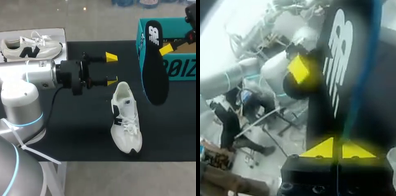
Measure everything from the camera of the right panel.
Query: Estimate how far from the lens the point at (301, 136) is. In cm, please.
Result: About 225.5 centimeters
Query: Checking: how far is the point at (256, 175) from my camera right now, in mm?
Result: About 2602 millimeters
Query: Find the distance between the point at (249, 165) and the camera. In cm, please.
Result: About 284.9 centimeters
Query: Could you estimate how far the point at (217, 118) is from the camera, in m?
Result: About 3.575 meters
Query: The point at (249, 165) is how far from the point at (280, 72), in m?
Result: About 2.804 meters
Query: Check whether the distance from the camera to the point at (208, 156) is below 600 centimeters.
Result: Yes
